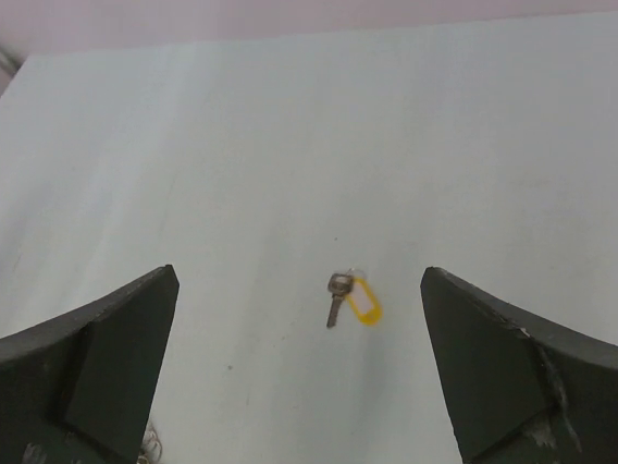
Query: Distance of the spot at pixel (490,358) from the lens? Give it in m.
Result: ~0.098 m
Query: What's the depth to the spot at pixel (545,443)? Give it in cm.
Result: ~7.6 cm
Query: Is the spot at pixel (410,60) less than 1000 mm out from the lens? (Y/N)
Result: Y
